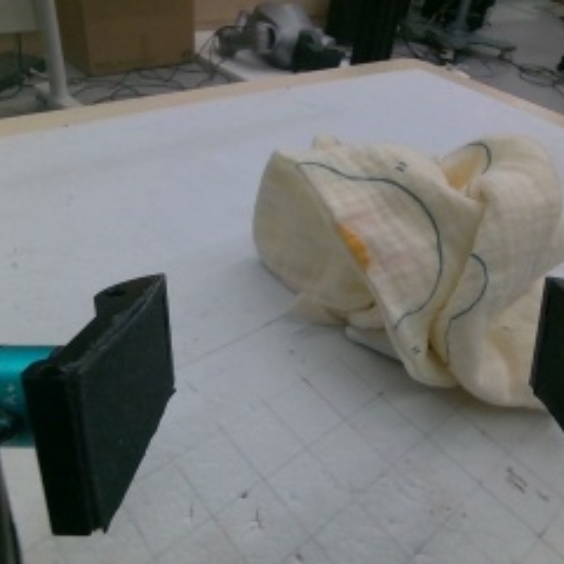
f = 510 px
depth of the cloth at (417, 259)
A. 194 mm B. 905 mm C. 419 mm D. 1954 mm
A.

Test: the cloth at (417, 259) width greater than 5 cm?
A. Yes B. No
A.

